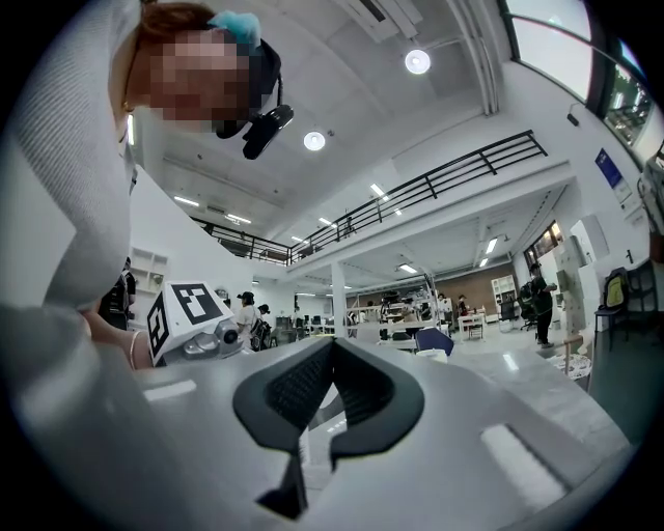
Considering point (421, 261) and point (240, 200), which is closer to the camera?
point (421, 261)

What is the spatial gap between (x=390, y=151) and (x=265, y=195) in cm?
504.3

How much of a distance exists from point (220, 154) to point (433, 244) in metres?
7.184

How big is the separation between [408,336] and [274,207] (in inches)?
277.45

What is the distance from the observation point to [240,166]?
15.020ft

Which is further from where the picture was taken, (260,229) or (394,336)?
(260,229)

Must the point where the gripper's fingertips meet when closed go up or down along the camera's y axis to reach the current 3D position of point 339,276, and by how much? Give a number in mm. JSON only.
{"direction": "down", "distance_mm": 341}

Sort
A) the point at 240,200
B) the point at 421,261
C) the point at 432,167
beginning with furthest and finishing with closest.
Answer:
the point at 240,200
the point at 421,261
the point at 432,167

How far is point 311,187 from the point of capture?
5609 millimetres

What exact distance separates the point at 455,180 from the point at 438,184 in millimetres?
367

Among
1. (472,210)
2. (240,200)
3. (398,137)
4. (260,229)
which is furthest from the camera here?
(260,229)

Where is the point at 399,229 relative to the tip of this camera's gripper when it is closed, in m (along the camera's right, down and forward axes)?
(1.275, -0.668, 2.840)

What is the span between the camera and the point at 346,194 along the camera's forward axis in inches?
237.92

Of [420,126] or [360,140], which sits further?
[360,140]

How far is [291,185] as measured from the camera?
220.11 inches

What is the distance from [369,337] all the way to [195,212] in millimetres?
9154

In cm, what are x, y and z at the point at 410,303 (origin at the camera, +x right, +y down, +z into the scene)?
(130.8, 75.0, 255.4)

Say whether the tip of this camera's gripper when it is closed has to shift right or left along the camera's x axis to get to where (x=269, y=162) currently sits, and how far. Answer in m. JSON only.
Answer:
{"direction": "left", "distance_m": 2.265}

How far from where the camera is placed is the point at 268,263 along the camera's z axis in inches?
208.61

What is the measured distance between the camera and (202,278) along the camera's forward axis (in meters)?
2.413

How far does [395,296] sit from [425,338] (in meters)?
1.665

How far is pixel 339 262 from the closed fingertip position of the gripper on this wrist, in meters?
3.928

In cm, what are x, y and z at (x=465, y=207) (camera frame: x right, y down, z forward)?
(221.1, -90.3, 215.8)

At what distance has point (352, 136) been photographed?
3.865m

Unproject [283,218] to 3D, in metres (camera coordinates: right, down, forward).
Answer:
(-2.420, -1.976, 6.954)

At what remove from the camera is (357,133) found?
3784 mm

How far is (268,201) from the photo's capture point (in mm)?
6317
